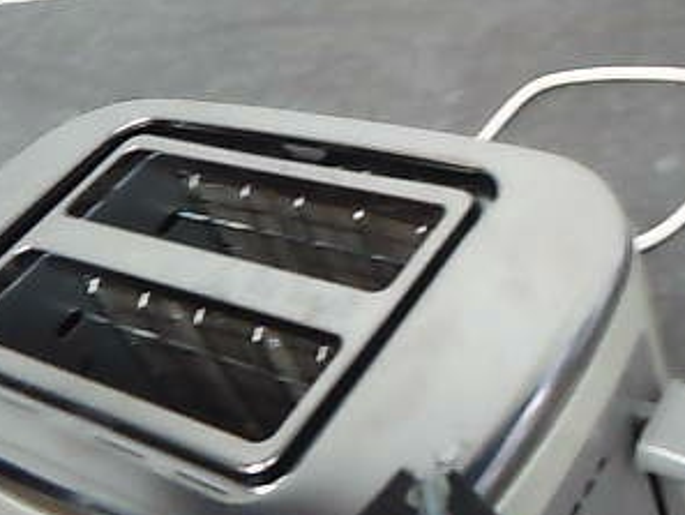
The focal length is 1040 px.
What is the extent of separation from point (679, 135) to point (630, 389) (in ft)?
1.095

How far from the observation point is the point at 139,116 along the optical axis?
393 mm

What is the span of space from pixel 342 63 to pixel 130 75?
0.195 m

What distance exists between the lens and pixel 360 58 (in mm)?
751

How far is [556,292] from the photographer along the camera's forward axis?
0.839 ft

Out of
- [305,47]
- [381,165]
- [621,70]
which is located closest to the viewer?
[381,165]

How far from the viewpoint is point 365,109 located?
2.294 ft

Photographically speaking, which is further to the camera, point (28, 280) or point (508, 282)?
point (28, 280)

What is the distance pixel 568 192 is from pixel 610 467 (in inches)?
2.96

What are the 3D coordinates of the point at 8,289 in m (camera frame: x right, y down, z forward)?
(-0.108, 0.011, 0.351)

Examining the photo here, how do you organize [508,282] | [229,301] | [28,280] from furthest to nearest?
[28,280], [229,301], [508,282]

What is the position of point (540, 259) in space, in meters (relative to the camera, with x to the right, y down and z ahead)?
(0.051, 0.001, 0.266)

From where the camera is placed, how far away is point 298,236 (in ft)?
1.163

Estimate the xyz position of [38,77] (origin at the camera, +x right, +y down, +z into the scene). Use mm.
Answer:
(-253, -151, 911)

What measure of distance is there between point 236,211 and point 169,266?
0.059 m

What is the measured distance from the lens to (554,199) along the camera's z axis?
0.281m

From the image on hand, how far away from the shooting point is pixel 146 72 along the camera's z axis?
0.848 metres

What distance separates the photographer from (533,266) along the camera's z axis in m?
0.264

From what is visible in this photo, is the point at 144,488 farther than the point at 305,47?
No

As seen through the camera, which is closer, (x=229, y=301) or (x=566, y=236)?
(x=566, y=236)

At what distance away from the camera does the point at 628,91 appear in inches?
24.07

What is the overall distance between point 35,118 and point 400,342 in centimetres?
66.1

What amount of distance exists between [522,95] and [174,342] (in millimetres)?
366
